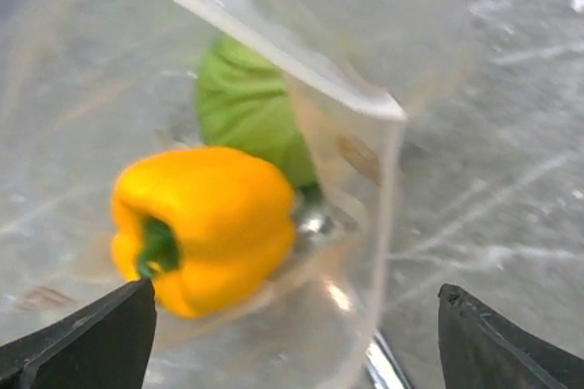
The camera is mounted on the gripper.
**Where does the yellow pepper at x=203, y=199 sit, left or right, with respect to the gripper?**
left

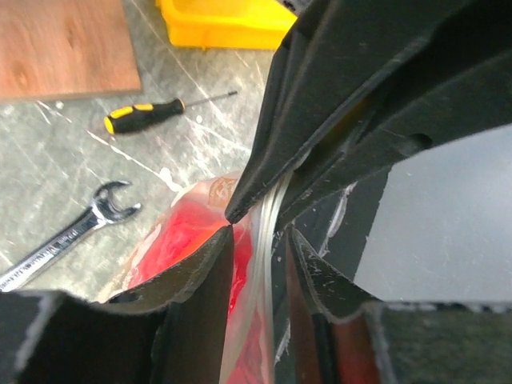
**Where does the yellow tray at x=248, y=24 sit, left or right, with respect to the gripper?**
left

